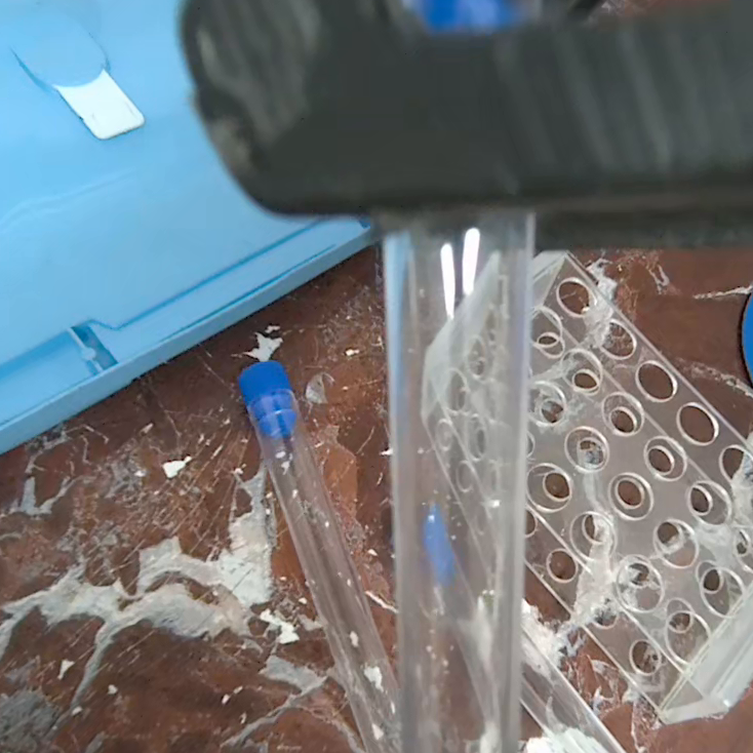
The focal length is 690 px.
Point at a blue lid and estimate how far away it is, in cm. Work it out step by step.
Position in the image: (267, 383)
Opposite edges: (257, 362), (281, 438)
Apparent size = sqrt((281 - 257)^2 + (438 - 362)^2) = 80 px
Actual size ≈ 2.6 cm
Distance from the camera = focal length * actual size / apparent size = 690 * 2.6 / 80 = 22.4 cm
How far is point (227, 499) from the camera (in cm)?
21.7
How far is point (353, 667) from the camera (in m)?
0.21
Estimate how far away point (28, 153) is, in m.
0.24
